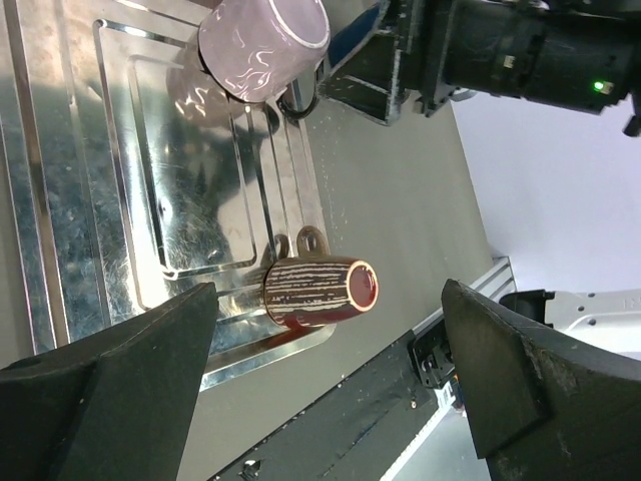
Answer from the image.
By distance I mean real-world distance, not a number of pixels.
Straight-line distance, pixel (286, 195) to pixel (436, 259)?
approximately 294 millimetres
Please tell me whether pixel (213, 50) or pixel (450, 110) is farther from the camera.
pixel (450, 110)
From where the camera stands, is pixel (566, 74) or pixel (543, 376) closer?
pixel (543, 376)
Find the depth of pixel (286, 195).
approximately 392 millimetres
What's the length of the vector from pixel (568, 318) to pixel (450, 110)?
approximately 440 millimetres
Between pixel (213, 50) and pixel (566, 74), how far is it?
approximately 270 millimetres
